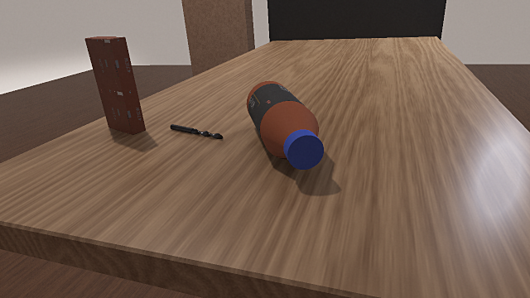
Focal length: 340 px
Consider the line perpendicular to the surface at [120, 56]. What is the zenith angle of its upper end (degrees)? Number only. 90
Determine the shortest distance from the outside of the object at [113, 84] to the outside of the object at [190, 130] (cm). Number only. 3.2
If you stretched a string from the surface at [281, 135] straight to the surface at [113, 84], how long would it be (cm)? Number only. 22.5
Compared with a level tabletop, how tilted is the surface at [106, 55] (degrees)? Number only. 90
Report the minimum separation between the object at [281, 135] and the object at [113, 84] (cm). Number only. 12.7
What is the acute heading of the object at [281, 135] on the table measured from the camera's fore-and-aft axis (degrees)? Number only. 9
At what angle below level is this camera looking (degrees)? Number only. 24
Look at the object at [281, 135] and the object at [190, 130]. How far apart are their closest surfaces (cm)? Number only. 3.7
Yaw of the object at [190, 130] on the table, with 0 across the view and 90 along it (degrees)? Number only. 33
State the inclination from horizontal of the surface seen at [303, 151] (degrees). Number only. 90
